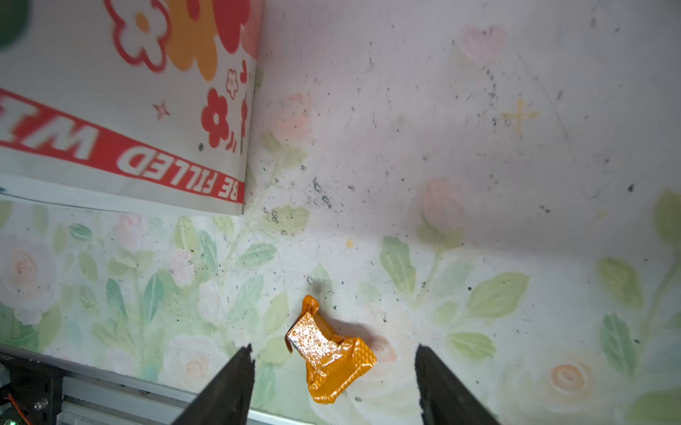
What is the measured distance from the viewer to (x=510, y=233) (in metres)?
0.200

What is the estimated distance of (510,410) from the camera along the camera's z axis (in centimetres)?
20.1

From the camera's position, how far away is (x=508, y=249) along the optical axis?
20.0cm

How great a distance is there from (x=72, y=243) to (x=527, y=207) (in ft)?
1.608

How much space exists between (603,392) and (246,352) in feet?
0.913

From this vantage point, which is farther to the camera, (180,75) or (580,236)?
(580,236)

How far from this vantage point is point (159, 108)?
4.81 inches

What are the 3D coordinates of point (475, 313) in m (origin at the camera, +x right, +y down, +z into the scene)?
(0.122, 0.072, 0.206)

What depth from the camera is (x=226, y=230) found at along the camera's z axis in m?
0.250

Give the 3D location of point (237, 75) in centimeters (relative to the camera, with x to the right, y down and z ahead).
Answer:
(-7.5, -10.9, 18.6)

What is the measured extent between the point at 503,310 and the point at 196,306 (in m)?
0.297

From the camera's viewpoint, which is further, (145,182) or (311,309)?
(311,309)

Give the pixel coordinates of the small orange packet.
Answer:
(328, 364)

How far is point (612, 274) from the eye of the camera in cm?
18.7

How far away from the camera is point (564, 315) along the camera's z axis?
193 mm

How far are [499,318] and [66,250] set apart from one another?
0.481 metres

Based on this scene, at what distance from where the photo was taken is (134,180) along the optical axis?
0.131 m

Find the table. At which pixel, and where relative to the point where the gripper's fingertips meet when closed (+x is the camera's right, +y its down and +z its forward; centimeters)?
(479,147), offset (12.6, -11.3, 11.0)

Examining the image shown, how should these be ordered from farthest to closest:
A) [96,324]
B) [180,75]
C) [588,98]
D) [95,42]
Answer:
[96,324]
[588,98]
[180,75]
[95,42]
